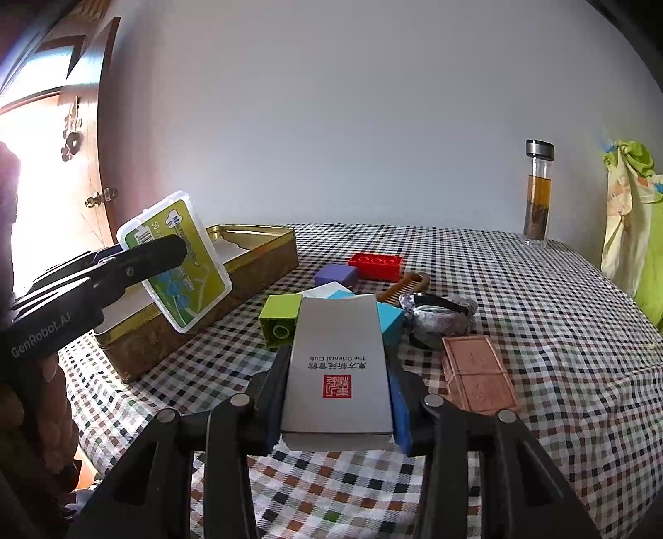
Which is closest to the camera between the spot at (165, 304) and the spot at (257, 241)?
spot at (165, 304)

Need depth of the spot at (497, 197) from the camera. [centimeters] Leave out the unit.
43.8

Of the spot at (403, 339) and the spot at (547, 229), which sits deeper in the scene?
spot at (547, 229)

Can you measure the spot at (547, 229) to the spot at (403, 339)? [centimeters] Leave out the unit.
43.1

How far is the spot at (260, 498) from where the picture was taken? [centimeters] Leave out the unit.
9.2

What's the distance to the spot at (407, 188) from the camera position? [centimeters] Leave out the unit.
49.4

